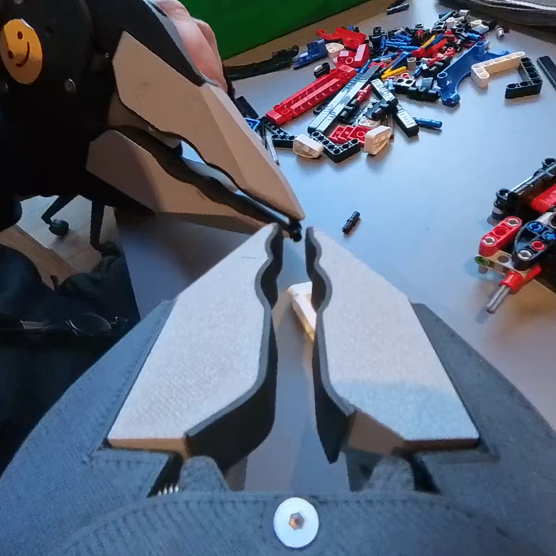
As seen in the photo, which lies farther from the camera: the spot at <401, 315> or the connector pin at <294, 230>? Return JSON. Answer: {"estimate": "connector pin at <294, 230>"}
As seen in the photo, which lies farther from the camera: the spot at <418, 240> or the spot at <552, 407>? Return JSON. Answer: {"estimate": "spot at <418, 240>"}
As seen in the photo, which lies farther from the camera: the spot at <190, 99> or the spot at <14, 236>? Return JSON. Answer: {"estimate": "spot at <14, 236>"}
